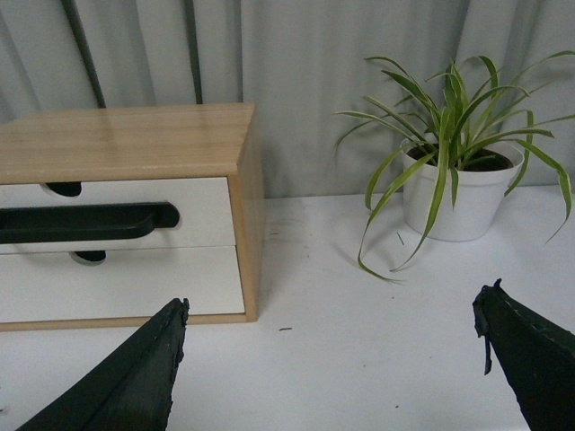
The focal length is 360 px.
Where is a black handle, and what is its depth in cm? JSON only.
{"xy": [122, 220], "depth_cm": 34.3}
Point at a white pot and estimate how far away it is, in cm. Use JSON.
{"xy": [465, 222], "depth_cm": 55.3}
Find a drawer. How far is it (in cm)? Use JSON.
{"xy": [47, 286], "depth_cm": 40.9}
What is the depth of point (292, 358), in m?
0.397
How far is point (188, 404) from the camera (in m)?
0.355
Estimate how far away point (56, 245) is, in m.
0.374
